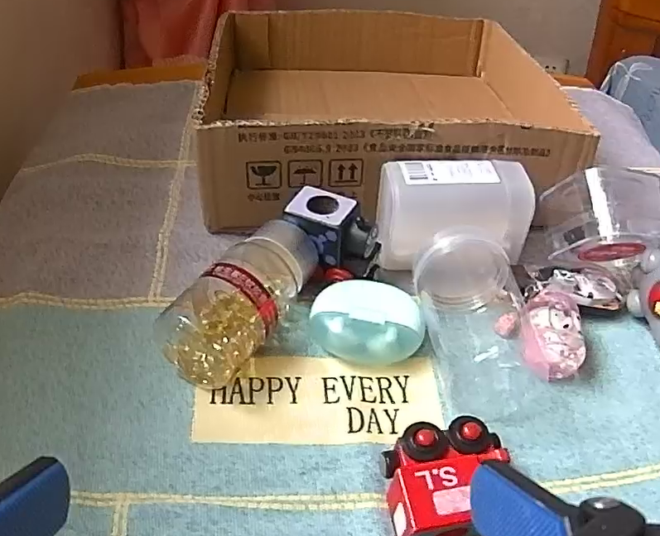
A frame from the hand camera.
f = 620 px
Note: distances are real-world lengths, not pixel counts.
Euclidean pixel (467, 227)–pixel (654, 56) ... 40 inches
pixel (467, 227) depth from viewpoint ... 13 inches
pixel (352, 510) vs pixel (462, 135) farther ... pixel (462, 135)
closer: pixel (179, 75) or pixel (444, 216) ... pixel (444, 216)
dist pixel (444, 216) to pixel (449, 342) ... 3 inches
